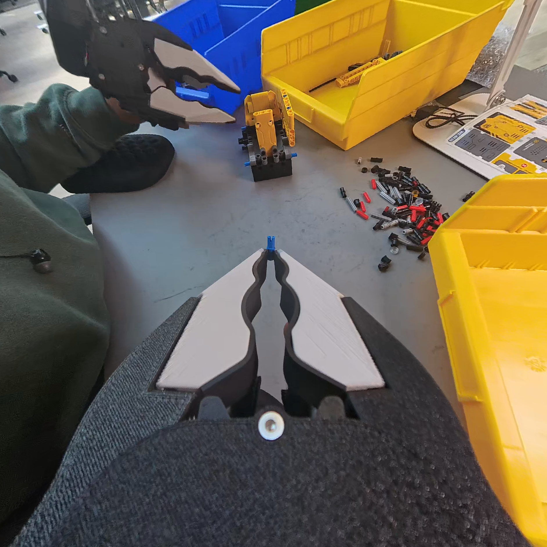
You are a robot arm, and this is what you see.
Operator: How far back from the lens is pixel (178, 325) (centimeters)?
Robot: 8.2 cm or so.
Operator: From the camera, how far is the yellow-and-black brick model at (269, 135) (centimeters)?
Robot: 30.7 cm from the camera.
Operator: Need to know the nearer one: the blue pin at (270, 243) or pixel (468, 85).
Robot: Looks like the blue pin at (270, 243).
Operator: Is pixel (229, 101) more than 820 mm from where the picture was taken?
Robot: no
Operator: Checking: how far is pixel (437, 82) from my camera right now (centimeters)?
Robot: Maybe 35.5 cm.
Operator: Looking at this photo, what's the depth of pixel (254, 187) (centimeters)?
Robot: 34.0 cm, roughly.
